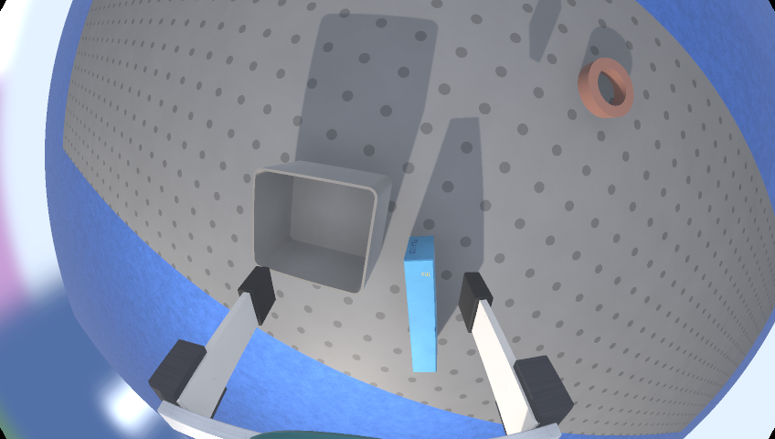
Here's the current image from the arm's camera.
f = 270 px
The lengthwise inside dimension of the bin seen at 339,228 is 0.086 m.
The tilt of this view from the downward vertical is 18 degrees.
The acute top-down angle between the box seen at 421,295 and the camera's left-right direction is 84 degrees.
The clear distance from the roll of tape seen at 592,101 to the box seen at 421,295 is 0.177 m.
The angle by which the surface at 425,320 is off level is 0 degrees.
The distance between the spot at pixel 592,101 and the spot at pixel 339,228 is 0.242 m.
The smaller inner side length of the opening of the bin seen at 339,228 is 0.073 m.
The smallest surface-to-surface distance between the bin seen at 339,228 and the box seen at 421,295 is 0.022 m.
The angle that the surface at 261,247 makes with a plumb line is 0 degrees.
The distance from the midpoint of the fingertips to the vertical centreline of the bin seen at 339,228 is 0.052 m.
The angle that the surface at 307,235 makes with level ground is 0 degrees.
